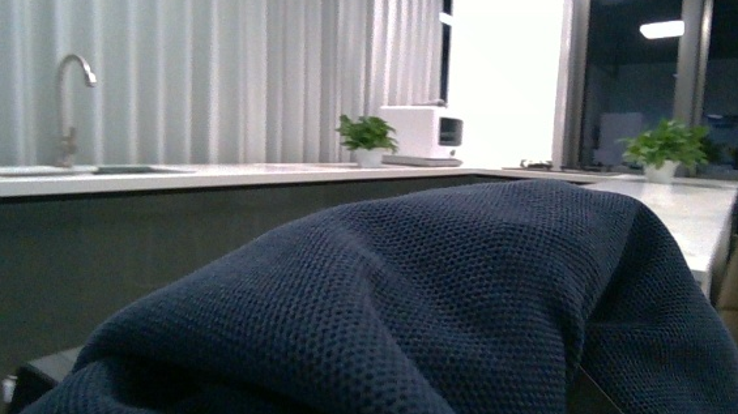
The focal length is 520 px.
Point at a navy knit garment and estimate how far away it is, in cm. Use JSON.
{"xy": [393, 325], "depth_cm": 6.8}
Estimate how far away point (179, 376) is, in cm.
6.9
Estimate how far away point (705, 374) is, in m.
0.095
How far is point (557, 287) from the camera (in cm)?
7.8
